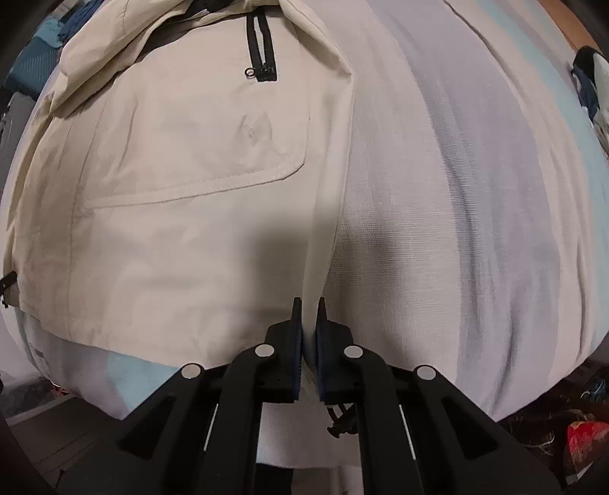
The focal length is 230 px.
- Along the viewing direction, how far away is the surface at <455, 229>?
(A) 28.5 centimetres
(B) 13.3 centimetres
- (B) 13.3 centimetres
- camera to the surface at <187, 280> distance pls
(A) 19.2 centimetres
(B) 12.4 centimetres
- (B) 12.4 centimetres
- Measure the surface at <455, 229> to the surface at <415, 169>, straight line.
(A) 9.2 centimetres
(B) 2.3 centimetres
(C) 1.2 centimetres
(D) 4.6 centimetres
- (D) 4.6 centimetres
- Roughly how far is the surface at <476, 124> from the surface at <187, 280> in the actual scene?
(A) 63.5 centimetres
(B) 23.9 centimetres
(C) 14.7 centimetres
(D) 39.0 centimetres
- (B) 23.9 centimetres
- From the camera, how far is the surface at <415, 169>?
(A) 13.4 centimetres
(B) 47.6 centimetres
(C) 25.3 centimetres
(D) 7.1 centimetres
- (A) 13.4 centimetres
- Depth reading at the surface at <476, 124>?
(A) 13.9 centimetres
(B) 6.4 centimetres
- (A) 13.9 centimetres
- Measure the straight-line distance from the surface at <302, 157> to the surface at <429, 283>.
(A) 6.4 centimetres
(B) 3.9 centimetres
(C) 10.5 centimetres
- (C) 10.5 centimetres
